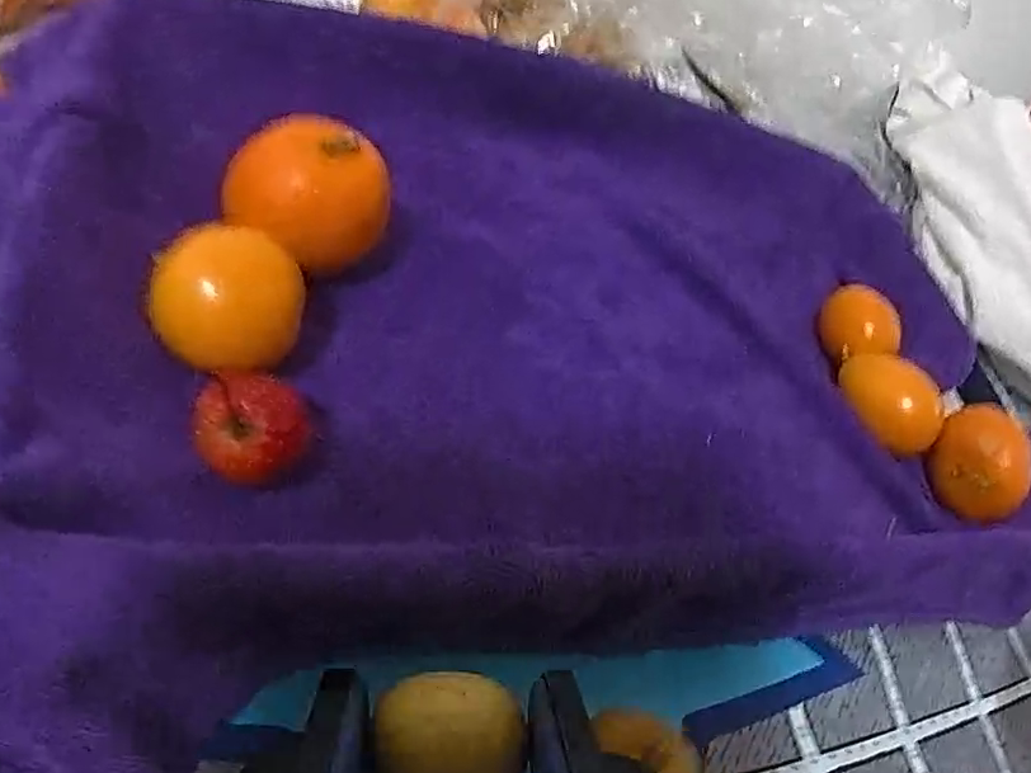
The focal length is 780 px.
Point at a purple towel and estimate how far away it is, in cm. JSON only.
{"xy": [522, 326], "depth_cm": 21.3}
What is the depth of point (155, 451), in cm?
13.9
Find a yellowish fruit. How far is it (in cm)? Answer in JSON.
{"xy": [445, 746], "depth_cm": 10.8}
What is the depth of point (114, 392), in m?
0.138
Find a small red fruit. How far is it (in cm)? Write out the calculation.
Pixel: (253, 427)
Endpoints: (192, 433), (312, 425)
Span in the image = sqrt((312 - 192)**2 + (433 - 425)**2) = 120 px
True span ~ 2.4 cm
Depth = focal length * true span / span in the image = 780 * 2.4 / 120 = 15.6 cm
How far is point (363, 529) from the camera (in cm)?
16.2
